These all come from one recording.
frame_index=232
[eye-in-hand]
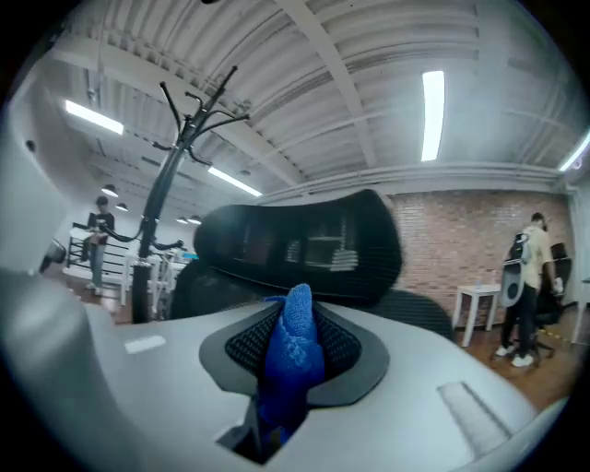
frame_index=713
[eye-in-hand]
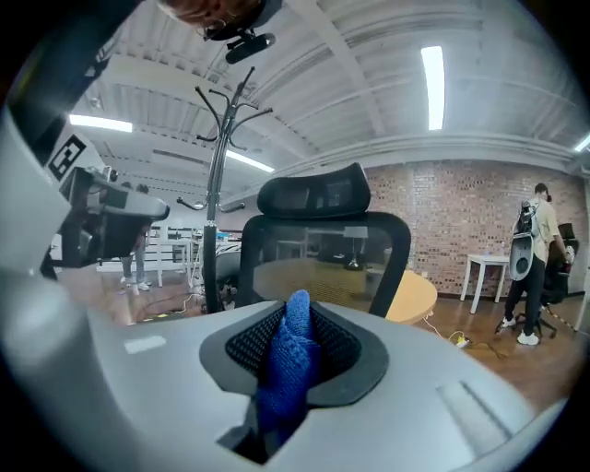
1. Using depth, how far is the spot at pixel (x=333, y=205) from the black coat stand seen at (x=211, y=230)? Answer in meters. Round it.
0.45 metres
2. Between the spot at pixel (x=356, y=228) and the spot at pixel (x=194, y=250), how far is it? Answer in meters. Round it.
3.67 metres
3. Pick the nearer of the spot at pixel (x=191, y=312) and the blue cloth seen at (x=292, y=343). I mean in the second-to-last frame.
the blue cloth seen at (x=292, y=343)
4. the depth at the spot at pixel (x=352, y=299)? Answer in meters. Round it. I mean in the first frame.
0.15 metres
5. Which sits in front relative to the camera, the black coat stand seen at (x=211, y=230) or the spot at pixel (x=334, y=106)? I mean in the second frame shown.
the black coat stand seen at (x=211, y=230)
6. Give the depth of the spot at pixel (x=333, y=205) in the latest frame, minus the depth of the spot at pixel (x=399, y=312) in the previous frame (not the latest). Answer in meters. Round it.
0.24 metres
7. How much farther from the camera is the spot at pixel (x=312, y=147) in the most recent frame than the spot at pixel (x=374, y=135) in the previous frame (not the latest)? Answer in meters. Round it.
1.26 metres
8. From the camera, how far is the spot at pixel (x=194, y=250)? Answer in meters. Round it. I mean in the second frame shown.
2.90 metres
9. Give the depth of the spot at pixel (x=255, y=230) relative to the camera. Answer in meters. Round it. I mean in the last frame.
0.50 metres
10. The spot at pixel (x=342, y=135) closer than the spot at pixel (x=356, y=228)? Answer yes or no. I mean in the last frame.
no
